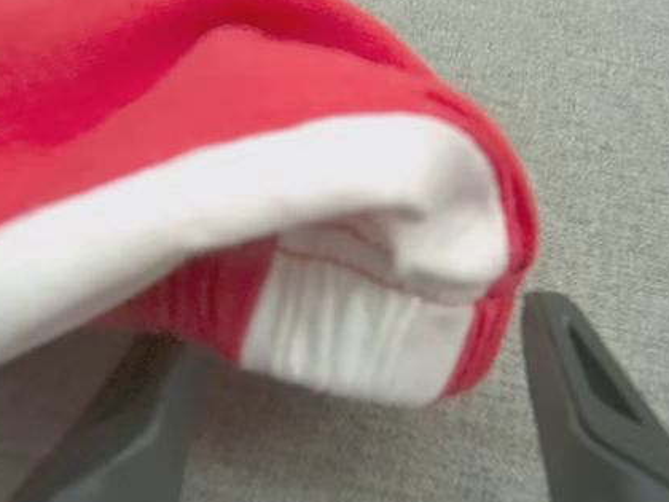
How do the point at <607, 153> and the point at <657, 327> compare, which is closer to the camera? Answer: point at <657, 327>
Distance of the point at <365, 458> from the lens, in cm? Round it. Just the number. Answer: 12
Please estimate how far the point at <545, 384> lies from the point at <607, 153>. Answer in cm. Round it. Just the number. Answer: 10
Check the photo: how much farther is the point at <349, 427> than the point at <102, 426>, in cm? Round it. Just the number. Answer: 4
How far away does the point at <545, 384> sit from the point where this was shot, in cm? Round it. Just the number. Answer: 9
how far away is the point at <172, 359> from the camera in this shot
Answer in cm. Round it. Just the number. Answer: 9
